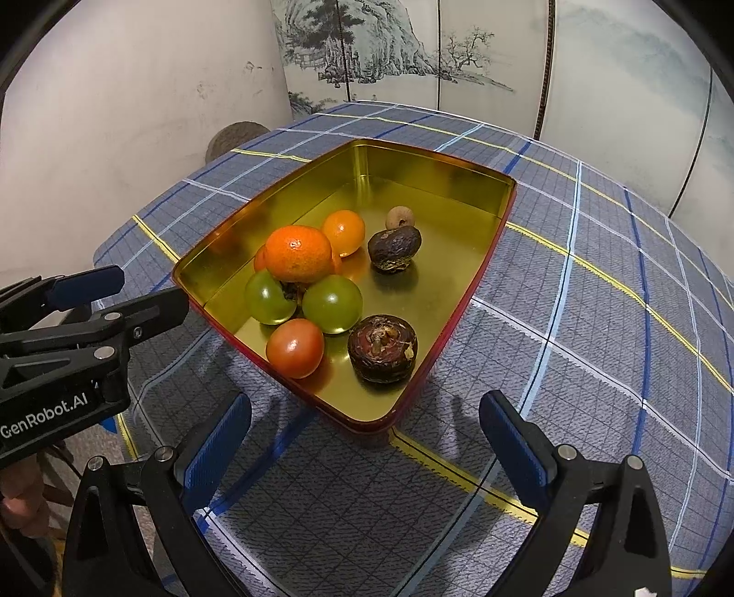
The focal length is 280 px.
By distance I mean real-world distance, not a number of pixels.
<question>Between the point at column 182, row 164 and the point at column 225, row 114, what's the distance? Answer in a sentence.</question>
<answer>Measured point to point, the point at column 182, row 164 and the point at column 225, row 114 are 373 millimeters apart.</answer>
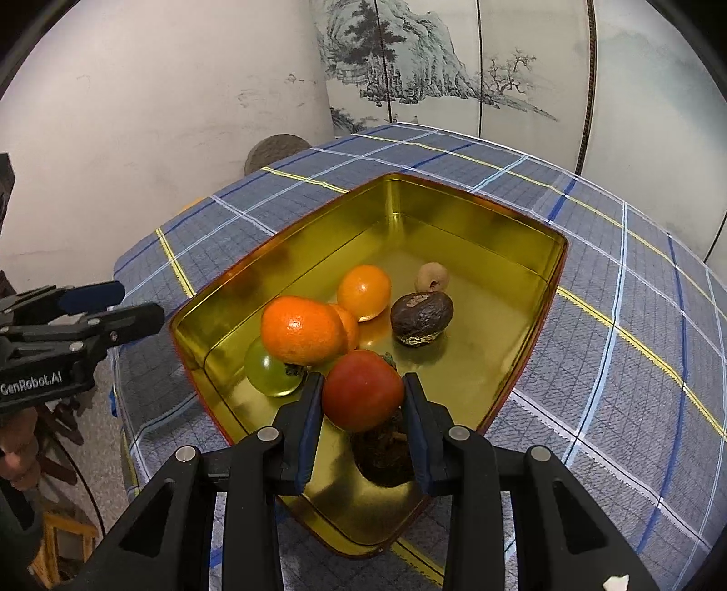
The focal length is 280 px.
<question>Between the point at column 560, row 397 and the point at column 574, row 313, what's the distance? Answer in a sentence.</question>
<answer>Measured point to point, the point at column 560, row 397 and the point at column 574, row 313 are 76 millimeters apart.</answer>
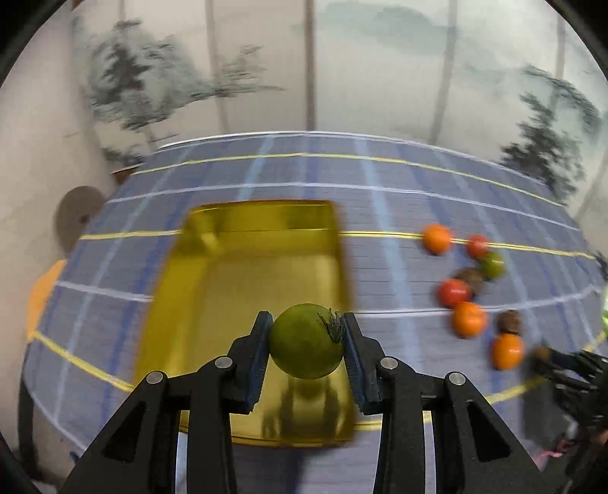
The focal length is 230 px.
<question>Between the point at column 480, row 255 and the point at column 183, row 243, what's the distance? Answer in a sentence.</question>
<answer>Measured point to point, the point at column 480, row 255 and the point at column 183, row 243 are 364 millimeters apart.</answer>
